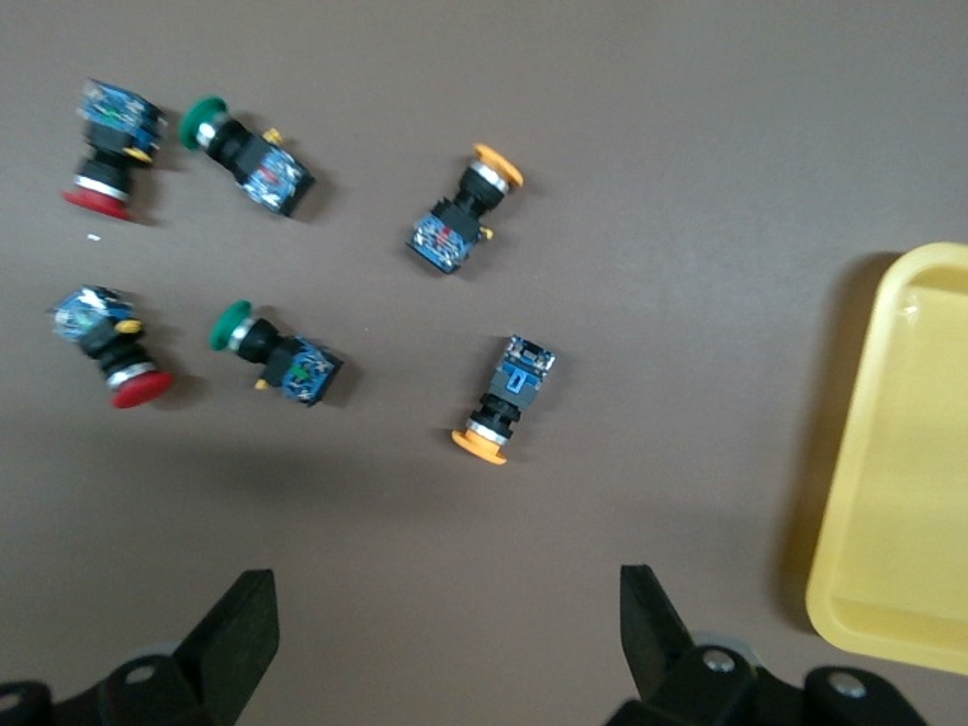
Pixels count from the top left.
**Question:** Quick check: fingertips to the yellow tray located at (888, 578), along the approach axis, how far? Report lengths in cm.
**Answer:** 21.3

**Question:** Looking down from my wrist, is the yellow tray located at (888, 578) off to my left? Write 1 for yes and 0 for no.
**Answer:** 0

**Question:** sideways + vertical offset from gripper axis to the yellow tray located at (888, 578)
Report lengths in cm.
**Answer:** 28.3 right and 11.0 down

